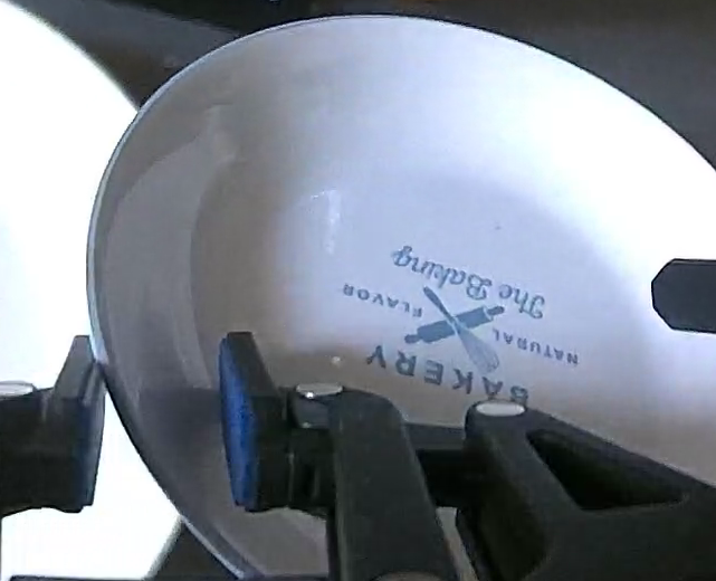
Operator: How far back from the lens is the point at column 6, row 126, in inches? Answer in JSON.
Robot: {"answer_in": 8.3}
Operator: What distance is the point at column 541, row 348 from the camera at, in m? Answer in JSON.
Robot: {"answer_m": 0.205}
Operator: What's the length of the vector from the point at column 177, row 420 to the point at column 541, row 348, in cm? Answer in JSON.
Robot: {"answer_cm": 9.6}
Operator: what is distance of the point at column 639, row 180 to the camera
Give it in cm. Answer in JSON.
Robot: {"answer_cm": 21.8}
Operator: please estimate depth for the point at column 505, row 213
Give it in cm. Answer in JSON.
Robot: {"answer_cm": 21.5}
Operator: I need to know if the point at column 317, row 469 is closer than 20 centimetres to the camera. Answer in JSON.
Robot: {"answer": true}
